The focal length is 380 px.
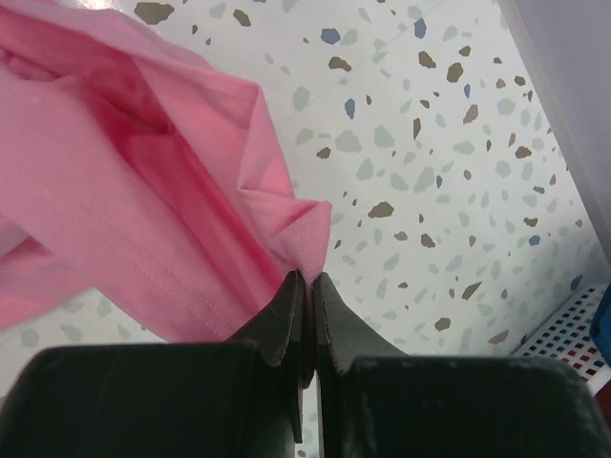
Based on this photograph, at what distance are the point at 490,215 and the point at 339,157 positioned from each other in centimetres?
17.2

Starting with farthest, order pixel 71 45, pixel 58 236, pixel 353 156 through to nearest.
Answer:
1. pixel 353 156
2. pixel 71 45
3. pixel 58 236

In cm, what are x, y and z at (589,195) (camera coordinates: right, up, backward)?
(30.6, 4.4, -41.1)

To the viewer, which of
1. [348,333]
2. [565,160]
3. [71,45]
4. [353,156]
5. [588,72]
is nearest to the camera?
[348,333]

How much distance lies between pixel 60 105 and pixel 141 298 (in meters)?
0.107

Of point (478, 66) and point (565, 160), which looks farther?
point (565, 160)

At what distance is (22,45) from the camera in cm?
20.0

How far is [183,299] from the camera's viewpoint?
0.518ft

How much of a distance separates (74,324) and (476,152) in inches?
14.59

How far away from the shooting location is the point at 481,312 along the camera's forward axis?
39.4cm

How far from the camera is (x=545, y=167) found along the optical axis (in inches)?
15.11

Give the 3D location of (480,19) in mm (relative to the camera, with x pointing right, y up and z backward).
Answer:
(149, 191, -329)

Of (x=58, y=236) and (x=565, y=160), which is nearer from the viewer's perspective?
(x=58, y=236)

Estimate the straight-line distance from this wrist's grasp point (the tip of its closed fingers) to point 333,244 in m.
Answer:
0.179

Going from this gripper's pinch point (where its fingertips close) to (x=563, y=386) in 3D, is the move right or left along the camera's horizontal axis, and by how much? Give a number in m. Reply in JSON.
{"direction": "right", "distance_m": 0.023}

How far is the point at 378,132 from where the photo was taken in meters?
0.320

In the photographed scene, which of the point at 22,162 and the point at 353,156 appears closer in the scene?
the point at 22,162

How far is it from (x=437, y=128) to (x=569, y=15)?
5.72 inches

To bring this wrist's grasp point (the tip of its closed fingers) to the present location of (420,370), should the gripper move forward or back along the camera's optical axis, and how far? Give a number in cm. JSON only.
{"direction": "back", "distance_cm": 11.7}

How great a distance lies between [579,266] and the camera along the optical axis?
0.426 metres

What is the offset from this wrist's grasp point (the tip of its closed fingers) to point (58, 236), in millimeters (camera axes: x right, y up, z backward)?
(-110, 17, -13)

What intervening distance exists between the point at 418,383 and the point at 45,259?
27.8 cm

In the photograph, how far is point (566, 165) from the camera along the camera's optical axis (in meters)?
0.392

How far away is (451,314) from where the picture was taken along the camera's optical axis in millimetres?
382

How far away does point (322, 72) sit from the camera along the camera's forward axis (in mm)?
296

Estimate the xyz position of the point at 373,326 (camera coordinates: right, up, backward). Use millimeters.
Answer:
(58, -87, -356)

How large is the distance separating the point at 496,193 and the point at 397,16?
190 mm
